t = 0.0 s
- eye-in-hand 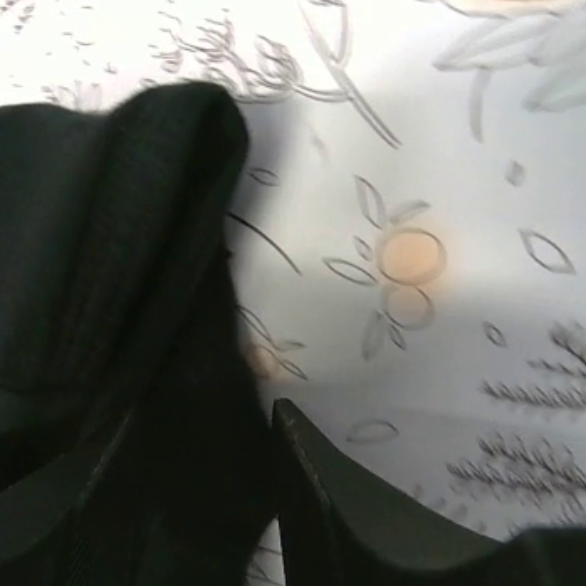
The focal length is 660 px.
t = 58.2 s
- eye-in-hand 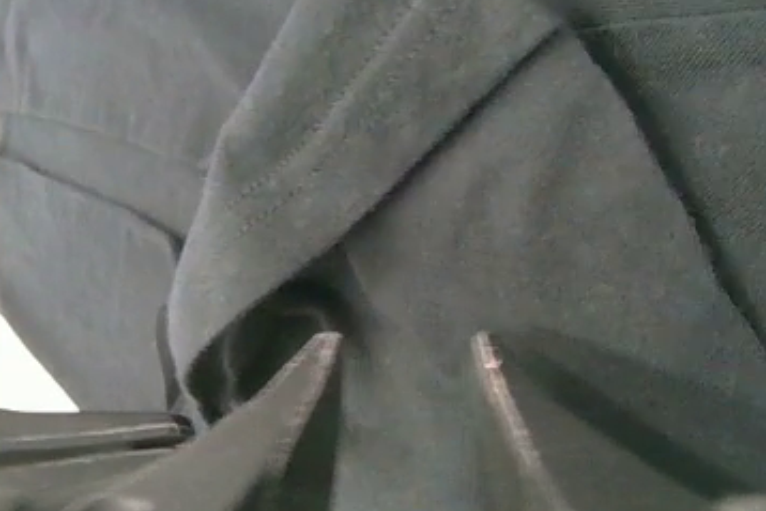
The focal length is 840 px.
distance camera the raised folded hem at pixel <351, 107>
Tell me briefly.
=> Roughly 0.17 m from the viewpoint.
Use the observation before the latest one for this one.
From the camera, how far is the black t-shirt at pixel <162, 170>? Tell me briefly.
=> I'd estimate 0.13 m.
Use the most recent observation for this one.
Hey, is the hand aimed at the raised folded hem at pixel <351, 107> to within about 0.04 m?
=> yes
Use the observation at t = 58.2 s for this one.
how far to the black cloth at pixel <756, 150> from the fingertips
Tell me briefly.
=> Around 0.07 m to the black cloth at pixel <756, 150>.
